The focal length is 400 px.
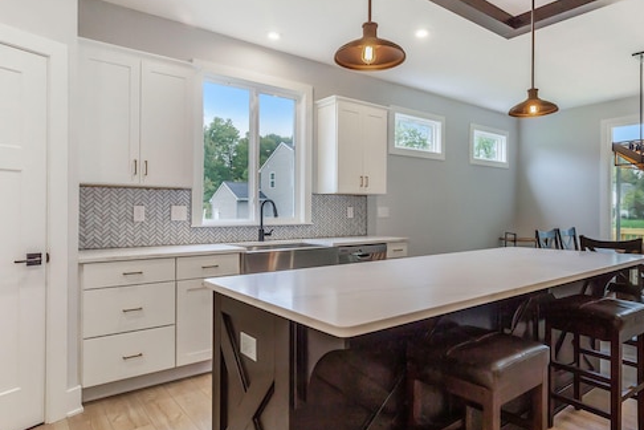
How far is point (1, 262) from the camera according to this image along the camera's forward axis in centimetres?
231

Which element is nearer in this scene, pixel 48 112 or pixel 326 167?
pixel 48 112

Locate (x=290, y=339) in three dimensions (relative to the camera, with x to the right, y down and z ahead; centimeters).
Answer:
(-10, 40, 130)

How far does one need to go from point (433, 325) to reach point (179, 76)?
2.77 m

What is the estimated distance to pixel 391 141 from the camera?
4.89m

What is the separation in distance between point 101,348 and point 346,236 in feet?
8.24

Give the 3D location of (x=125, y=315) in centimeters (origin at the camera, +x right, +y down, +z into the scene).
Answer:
(-127, 65, 276)

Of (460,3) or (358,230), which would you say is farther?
(358,230)

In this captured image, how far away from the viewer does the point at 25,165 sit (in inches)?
94.4

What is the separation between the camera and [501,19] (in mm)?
3088

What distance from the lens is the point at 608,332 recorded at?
1.88 metres

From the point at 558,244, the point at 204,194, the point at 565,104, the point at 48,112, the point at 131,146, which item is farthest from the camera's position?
the point at 565,104

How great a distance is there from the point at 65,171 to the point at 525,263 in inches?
107

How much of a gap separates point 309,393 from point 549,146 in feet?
19.8

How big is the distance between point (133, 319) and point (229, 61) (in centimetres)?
229

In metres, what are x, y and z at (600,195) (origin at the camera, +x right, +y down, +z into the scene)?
(3.92, -0.27, 5.34)

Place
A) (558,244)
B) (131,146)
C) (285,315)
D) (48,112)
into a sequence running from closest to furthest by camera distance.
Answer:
(285,315) < (48,112) < (131,146) < (558,244)

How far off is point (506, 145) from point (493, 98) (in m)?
1.19

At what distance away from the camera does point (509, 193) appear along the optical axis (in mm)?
6298

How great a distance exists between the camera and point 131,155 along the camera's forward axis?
10.2 feet

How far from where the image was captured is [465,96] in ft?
17.6

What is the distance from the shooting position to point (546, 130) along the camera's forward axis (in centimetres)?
600

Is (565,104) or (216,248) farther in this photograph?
(565,104)
